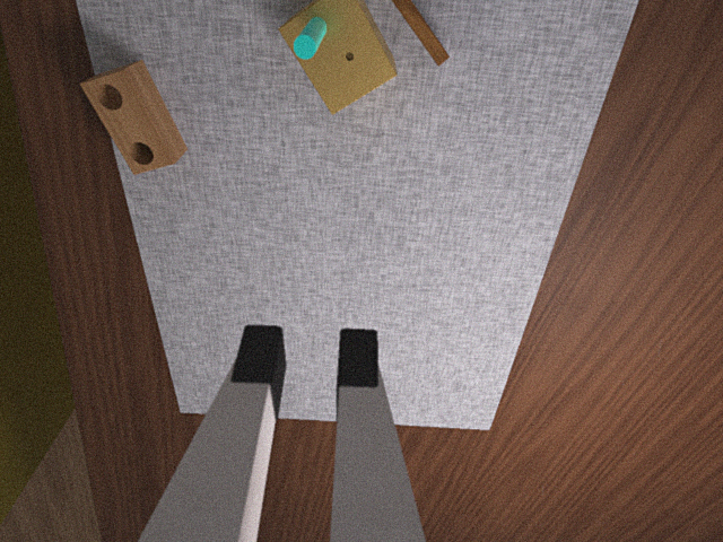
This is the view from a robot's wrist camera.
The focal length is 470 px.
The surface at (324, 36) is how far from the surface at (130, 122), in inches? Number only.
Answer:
6.5
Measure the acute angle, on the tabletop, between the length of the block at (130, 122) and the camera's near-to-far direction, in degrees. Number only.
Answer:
18
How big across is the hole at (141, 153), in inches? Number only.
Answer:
0.7
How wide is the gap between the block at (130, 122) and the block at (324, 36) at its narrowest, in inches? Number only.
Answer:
4.7
